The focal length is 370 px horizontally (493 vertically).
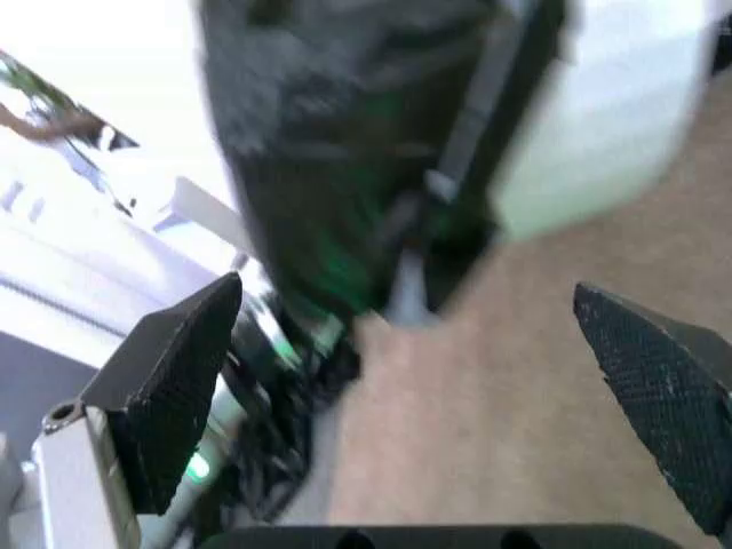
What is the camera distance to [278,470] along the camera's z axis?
906 mm

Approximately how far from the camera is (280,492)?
3.000 feet

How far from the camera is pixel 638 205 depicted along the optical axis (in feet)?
1.60

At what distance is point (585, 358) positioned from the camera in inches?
19.02
